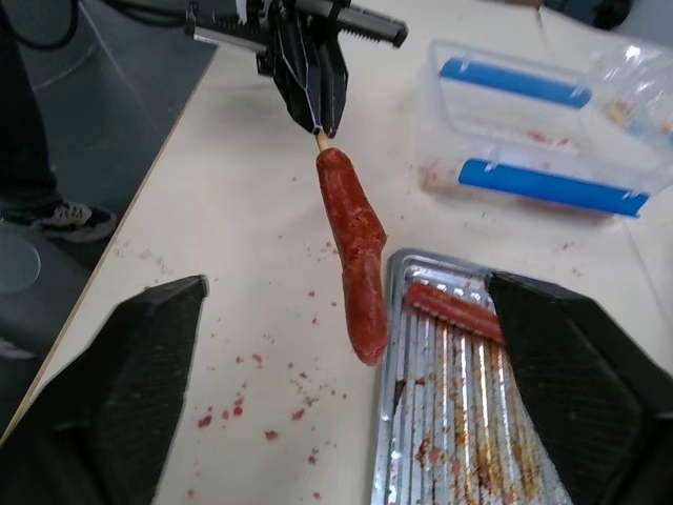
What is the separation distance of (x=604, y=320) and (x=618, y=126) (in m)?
0.53

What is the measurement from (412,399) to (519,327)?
16.5 centimetres

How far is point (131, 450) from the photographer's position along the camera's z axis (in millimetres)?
62

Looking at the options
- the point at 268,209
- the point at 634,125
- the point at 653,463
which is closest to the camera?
the point at 653,463

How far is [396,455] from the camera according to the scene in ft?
0.70

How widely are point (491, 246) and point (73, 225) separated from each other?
1.12 m

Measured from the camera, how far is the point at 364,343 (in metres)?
0.12

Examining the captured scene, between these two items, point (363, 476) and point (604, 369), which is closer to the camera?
point (604, 369)

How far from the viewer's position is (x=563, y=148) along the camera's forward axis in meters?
0.43

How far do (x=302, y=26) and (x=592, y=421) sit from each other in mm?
223

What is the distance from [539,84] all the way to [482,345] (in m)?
0.28

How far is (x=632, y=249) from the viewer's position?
1.172ft

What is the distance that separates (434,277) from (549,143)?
9.75 inches

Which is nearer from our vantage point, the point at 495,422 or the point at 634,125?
the point at 495,422

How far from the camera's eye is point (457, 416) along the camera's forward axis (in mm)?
236

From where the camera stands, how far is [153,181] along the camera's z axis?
0.984 ft

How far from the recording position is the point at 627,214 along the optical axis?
328 millimetres

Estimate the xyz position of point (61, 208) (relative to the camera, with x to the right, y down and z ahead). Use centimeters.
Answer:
(-69.1, -11.1, 105.6)

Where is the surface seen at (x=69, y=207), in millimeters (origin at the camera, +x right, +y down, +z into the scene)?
(-683, -117, 1079)

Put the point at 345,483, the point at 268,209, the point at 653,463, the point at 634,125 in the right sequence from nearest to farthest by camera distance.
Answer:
1. the point at 653,463
2. the point at 345,483
3. the point at 268,209
4. the point at 634,125

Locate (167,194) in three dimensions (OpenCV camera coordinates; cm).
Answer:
(-11.7, -4.2, 29.9)

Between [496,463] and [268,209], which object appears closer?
[496,463]

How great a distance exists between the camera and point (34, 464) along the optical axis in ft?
0.17
